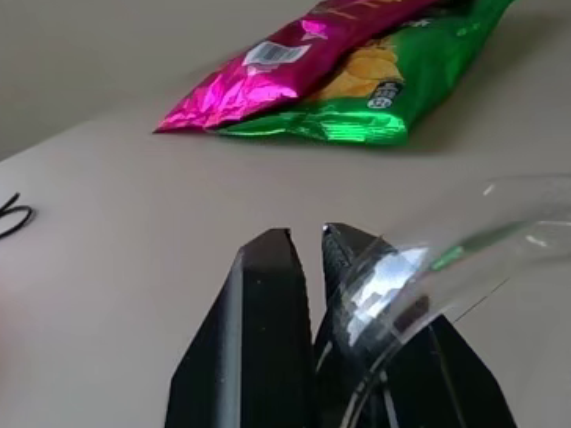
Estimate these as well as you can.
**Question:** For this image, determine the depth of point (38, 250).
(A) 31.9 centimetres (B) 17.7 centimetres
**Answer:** A

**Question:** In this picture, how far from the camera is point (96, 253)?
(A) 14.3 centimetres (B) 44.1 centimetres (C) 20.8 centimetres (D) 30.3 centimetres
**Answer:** D

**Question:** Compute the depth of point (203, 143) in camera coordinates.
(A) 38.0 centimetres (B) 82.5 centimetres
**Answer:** A

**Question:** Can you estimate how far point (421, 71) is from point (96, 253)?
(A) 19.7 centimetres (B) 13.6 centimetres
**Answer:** A

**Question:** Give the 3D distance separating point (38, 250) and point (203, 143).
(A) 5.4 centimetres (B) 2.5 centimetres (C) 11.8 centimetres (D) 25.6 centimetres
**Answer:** C

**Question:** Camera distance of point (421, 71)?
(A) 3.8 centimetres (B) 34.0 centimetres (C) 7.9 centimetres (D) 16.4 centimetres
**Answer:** B

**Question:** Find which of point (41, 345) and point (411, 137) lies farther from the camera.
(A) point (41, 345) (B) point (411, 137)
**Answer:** B

